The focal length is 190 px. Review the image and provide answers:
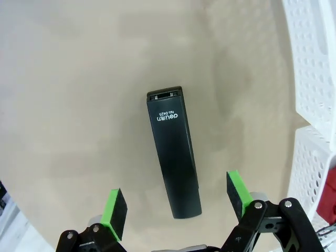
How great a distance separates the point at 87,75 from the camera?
168mm

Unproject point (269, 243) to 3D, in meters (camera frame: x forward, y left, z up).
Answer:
(0.285, -0.196, -0.223)

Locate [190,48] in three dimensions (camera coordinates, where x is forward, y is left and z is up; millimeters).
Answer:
(161, -20, 72)

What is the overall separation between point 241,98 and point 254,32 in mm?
68

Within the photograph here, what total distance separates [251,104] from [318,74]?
0.077 meters

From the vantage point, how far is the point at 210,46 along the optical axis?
160mm

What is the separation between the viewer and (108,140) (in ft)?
0.638

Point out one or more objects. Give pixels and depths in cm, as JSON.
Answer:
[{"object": "stapler", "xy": [173, 158], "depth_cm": 15.1}]

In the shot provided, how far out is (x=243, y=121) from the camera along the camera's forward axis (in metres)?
0.188

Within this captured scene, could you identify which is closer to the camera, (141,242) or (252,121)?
(252,121)

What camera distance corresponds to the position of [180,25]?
6.00 inches

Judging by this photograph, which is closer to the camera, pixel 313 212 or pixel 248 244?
pixel 248 244

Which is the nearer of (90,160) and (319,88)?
(319,88)

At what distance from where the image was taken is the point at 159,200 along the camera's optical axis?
0.746 feet

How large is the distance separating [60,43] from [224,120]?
0.184 meters

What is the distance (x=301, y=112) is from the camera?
16.6 cm

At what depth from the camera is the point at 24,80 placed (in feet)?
0.544

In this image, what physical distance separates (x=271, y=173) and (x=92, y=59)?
244mm
